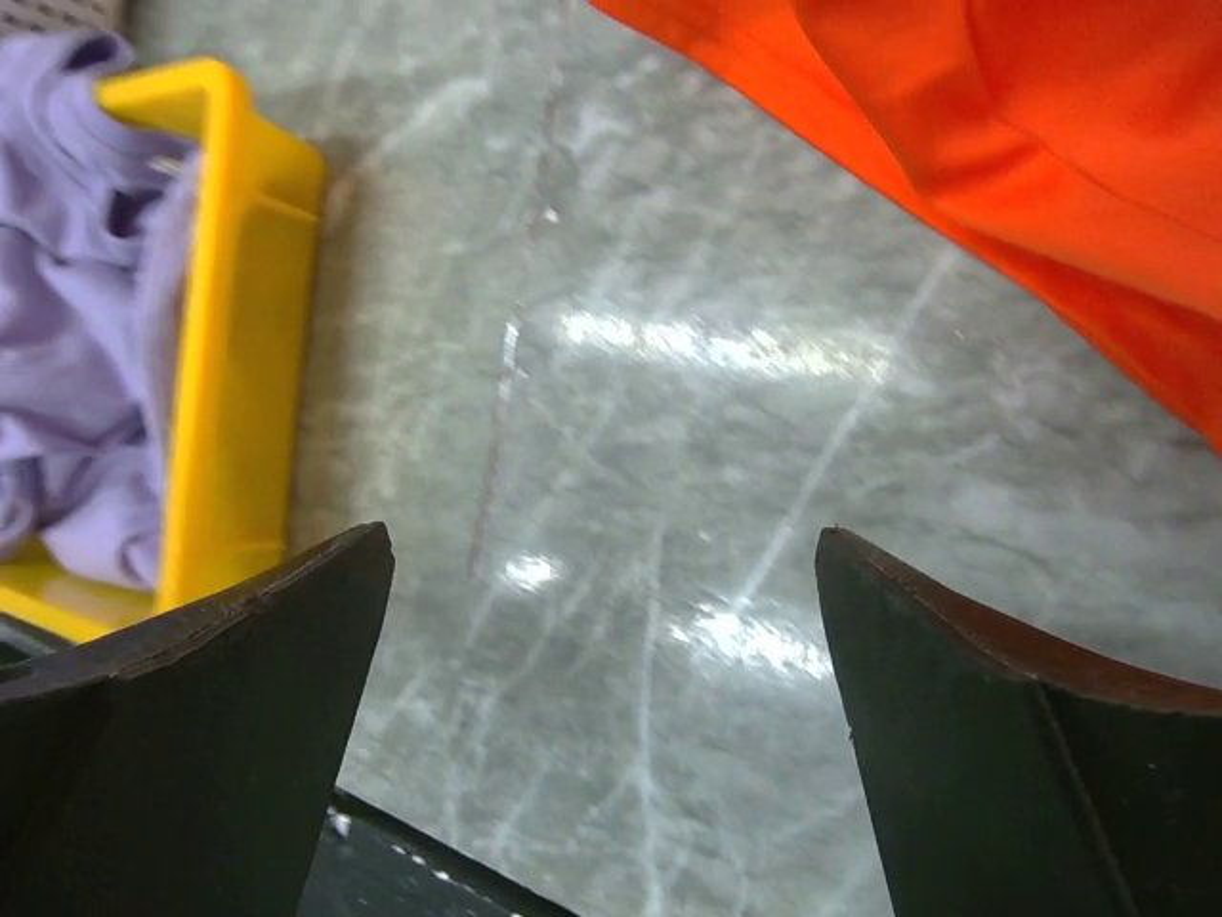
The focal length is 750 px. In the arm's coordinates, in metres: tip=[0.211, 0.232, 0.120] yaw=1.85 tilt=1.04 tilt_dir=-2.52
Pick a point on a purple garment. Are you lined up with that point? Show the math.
Purple garment: at (86, 180)
Spot straight below the gripper: (778, 533)
Offset right in the image ≈ -0.329 m
Offset up in the image ≈ 0.167 m
Image right, in the arm's axes = (cos(yaw), sin(yaw)) = (cos(1.85), sin(1.85)) = (-0.276, 0.961)
Image up, in the arm's axes = (-sin(yaw), cos(yaw)) = (-0.961, -0.276)
Move = offset right × image right + offset up × image up = -0.329 × (-0.276, 0.961) + 0.167 × (-0.961, -0.276) = (-0.070, -0.362) m
New position = tip + move = (0.211, 0.232) + (-0.070, -0.362) = (0.141, -0.130) m
Length of the move = √((-0.070)² + (-0.362)²) = 0.369 m
Lined up (within 0.02 m)? 0.369 ≥ 0.02, so no
